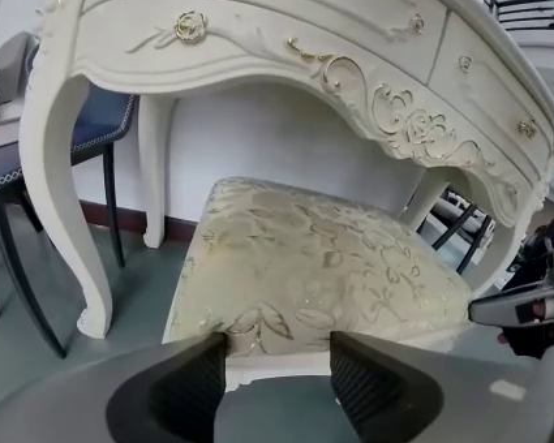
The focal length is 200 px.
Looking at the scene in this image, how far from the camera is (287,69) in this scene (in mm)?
160

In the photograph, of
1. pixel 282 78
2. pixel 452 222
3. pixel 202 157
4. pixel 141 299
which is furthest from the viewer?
pixel 452 222

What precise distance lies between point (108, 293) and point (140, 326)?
0.138 metres

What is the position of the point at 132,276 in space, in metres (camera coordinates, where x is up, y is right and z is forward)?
(-0.161, -0.450, 0.513)

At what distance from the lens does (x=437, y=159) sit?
0.690 feet

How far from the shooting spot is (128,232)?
2.144 feet

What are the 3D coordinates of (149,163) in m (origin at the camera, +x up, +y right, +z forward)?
(0.168, -0.351, 0.488)

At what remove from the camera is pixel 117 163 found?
0.547m

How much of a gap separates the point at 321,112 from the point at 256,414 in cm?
81.8

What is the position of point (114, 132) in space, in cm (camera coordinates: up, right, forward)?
(22.2, -38.0, 37.3)

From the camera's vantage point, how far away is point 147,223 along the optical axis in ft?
1.895

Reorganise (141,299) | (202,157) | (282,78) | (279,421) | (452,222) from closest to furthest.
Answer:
(282,78) → (279,421) → (141,299) → (202,157) → (452,222)

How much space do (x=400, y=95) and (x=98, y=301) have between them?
59.2 centimetres

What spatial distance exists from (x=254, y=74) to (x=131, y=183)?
0.644 metres

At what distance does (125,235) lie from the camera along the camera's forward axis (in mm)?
640

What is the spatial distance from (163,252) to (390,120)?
28.56 inches

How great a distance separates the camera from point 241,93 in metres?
0.505

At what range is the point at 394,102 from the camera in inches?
7.06

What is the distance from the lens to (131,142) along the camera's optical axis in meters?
0.519

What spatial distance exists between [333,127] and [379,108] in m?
0.425

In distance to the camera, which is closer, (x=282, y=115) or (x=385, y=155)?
(x=282, y=115)
